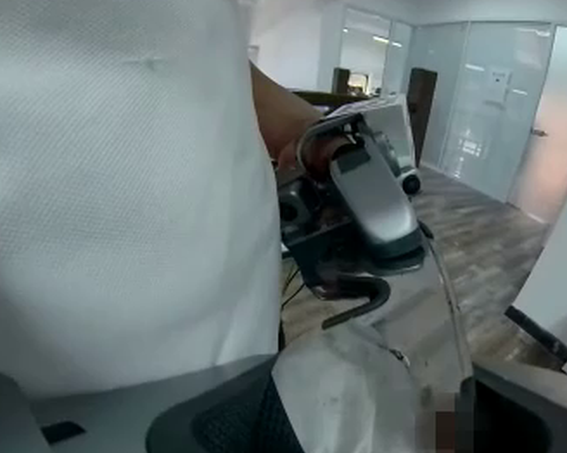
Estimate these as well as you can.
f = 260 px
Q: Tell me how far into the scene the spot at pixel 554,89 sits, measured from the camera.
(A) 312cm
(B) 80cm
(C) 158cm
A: C
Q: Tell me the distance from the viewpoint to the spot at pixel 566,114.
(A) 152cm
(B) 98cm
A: A
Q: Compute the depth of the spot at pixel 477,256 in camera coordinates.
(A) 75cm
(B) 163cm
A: B
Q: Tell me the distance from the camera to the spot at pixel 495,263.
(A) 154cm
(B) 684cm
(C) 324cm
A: A
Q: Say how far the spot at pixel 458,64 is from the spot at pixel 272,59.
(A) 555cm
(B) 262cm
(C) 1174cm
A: B
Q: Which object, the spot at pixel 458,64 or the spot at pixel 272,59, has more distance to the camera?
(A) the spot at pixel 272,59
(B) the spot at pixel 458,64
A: A
